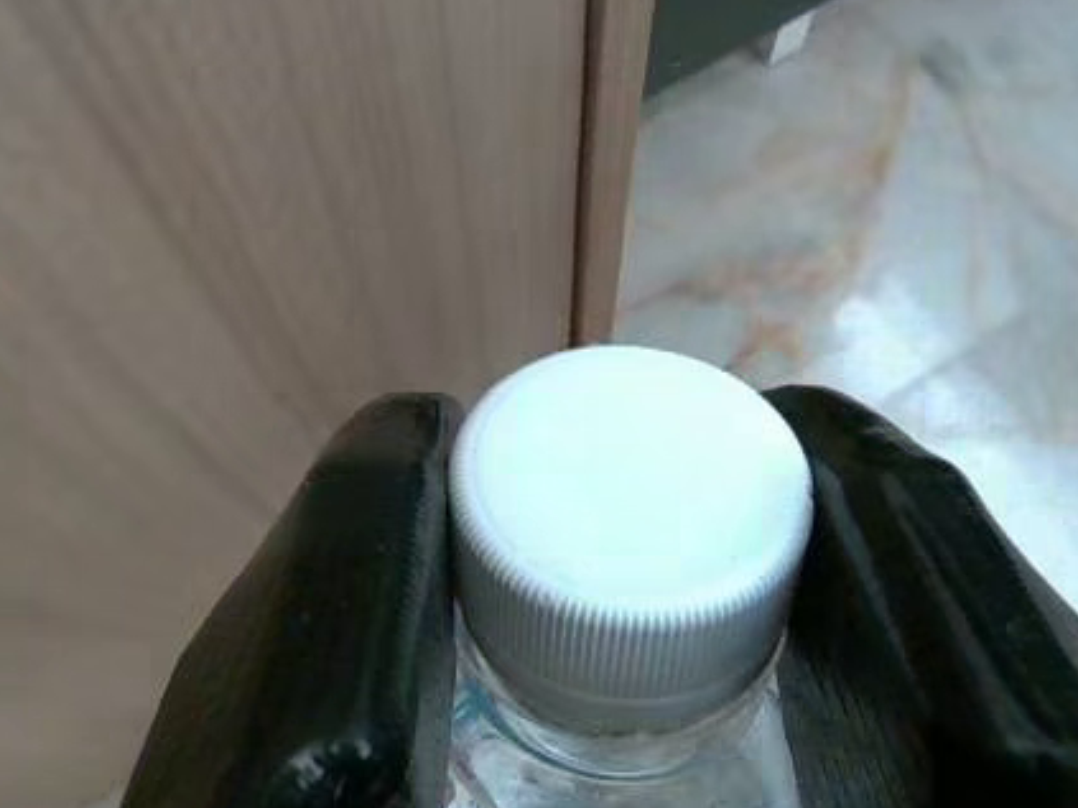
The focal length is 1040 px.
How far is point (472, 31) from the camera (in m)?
0.25
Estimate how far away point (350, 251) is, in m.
0.30
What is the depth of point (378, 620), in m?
0.06
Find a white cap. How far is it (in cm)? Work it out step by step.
Location: (628, 485)
Edges: (632, 347), (632, 730)
Size in pixels = 730 - 347 = 383 px
Physical size ≈ 3.2 cm
Depth = focal length · physical size / size in pixels = 1040 · 3.2 / 383 = 8.7 cm
